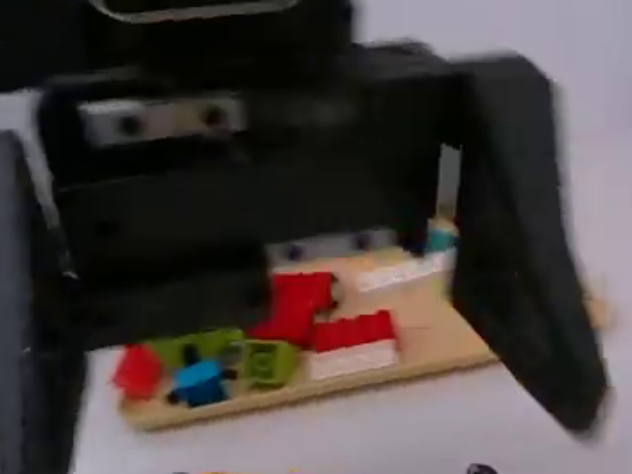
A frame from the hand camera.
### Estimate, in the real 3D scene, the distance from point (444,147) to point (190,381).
37.9 cm.

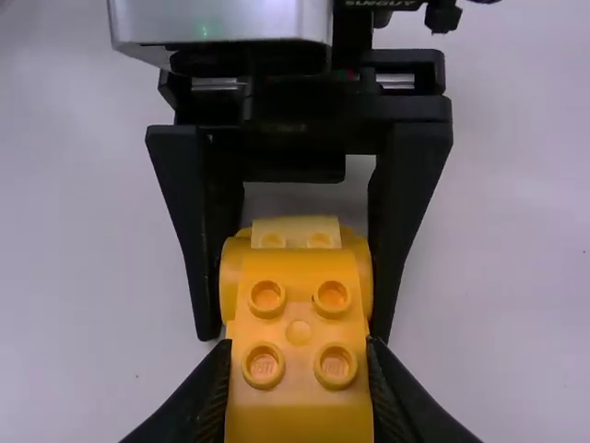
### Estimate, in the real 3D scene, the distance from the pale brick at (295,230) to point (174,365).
7.4 cm.

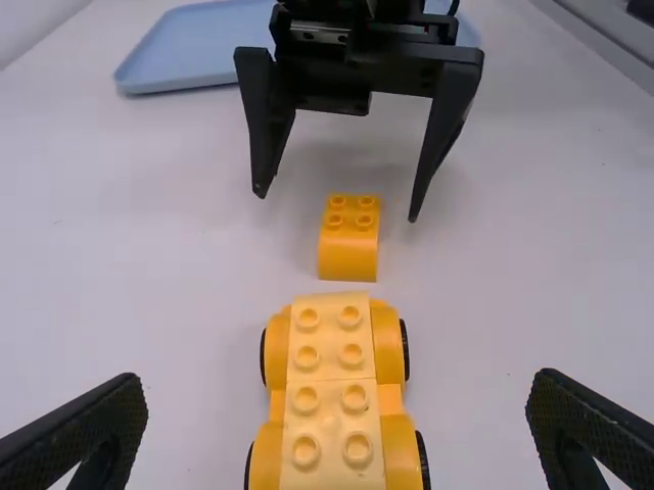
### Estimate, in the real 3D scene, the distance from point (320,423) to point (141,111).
36.6 cm.

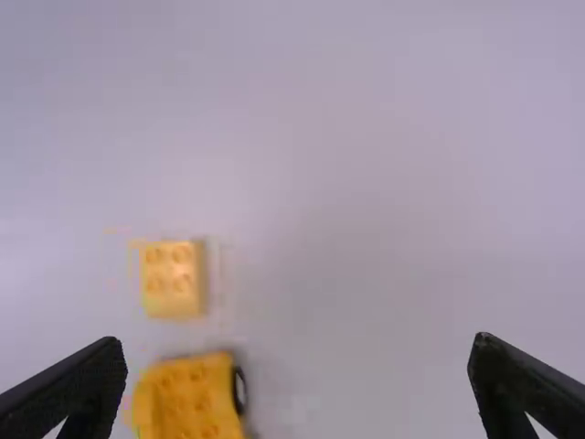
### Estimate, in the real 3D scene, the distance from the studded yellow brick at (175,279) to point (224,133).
8.5 cm.

